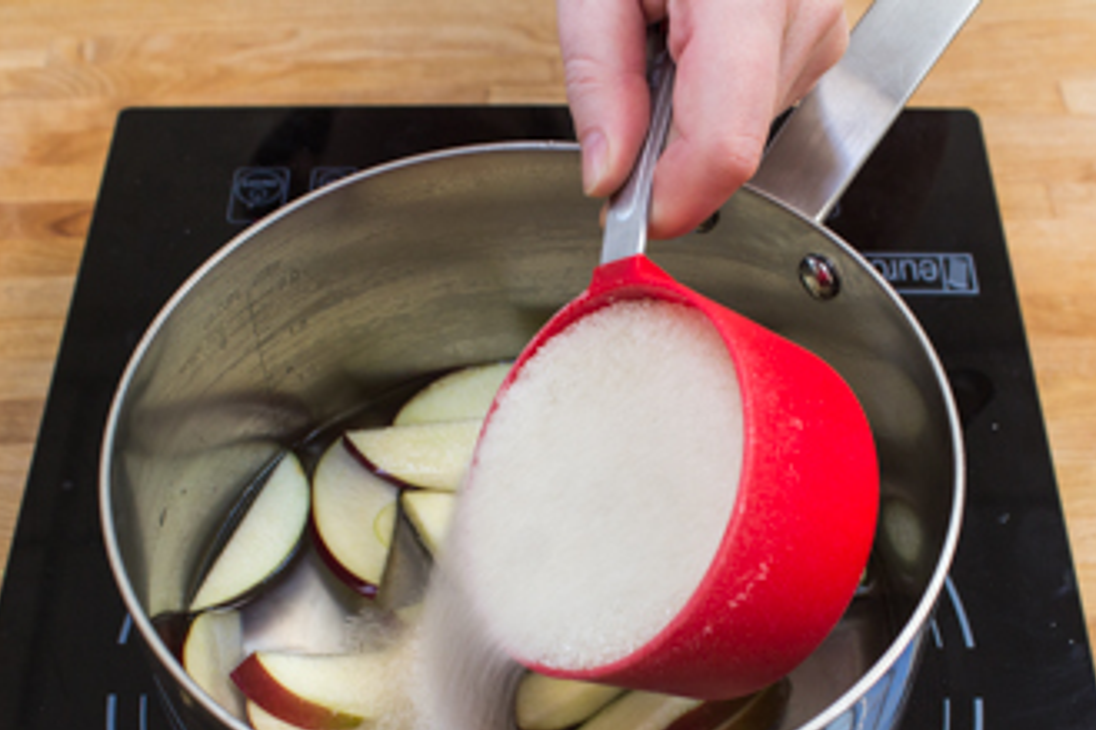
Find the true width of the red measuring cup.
3.5 inches
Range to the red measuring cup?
15.2 inches
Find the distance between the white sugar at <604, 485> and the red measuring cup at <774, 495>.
2.2 inches
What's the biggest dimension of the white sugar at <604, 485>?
3.6 inches
